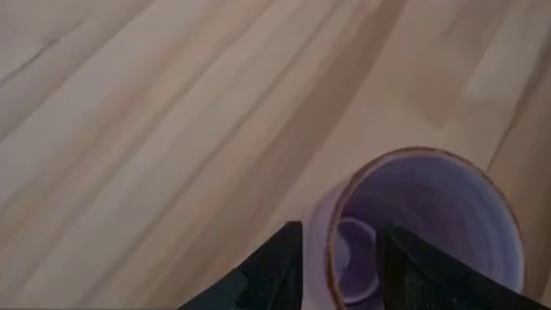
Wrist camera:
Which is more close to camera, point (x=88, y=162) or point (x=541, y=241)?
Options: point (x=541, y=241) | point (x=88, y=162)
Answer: point (x=88, y=162)
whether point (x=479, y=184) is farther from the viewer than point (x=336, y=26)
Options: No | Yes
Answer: No
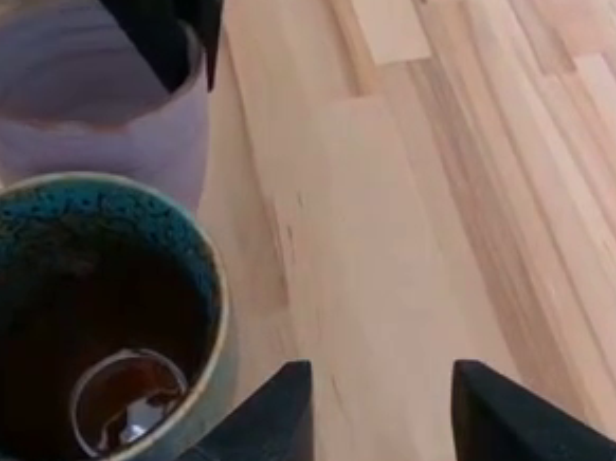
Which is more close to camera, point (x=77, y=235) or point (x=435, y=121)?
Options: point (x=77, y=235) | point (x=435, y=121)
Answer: point (x=77, y=235)
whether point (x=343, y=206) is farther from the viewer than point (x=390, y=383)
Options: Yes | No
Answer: Yes
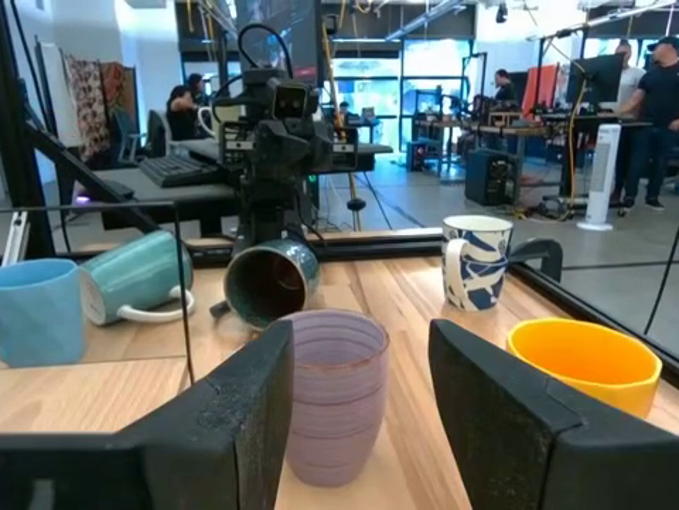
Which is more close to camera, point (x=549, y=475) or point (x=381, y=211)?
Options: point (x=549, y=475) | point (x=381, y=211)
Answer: point (x=549, y=475)
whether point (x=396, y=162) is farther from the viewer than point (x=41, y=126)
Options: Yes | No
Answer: Yes
